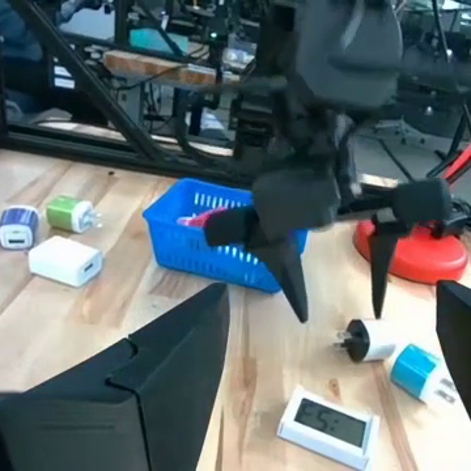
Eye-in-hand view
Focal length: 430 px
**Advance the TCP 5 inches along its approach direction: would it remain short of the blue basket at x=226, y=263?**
Yes

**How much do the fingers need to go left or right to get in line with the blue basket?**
Left by 3.2 inches

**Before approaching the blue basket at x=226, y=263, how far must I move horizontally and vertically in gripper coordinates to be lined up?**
Left by 3.2 inches, down by 4.6 inches

